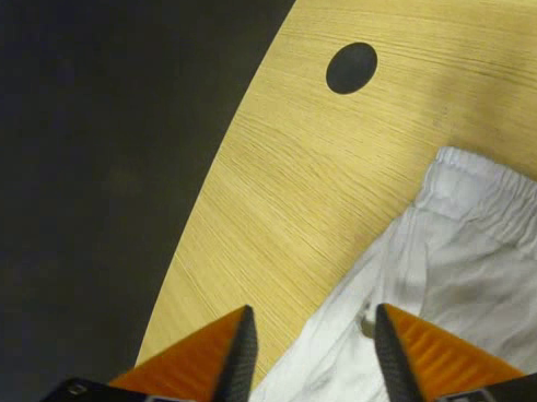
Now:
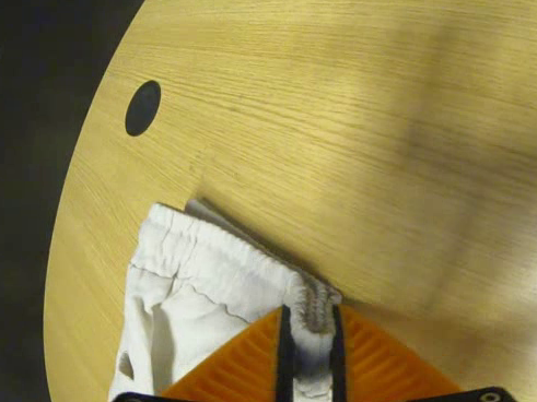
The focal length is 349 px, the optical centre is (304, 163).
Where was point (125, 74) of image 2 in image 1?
[311, 36]
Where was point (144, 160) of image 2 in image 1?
[363, 116]
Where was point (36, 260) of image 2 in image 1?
[170, 225]
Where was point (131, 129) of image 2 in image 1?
[338, 87]
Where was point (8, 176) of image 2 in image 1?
[160, 130]
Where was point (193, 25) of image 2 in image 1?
out of view
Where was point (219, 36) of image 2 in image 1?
[444, 6]
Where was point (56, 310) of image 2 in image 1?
[187, 281]
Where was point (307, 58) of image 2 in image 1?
out of view
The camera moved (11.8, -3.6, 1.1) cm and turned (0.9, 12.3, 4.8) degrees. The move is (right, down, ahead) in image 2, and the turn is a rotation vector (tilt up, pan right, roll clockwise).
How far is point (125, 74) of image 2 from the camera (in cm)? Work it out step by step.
Same point in image 1: (311, 36)
Lens distortion: too large to triangulate
Depth ≈ 33.7 cm
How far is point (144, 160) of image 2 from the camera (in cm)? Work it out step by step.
Same point in image 1: (363, 116)
Lens distortion: too large to triangulate
Depth ≈ 26.8 cm
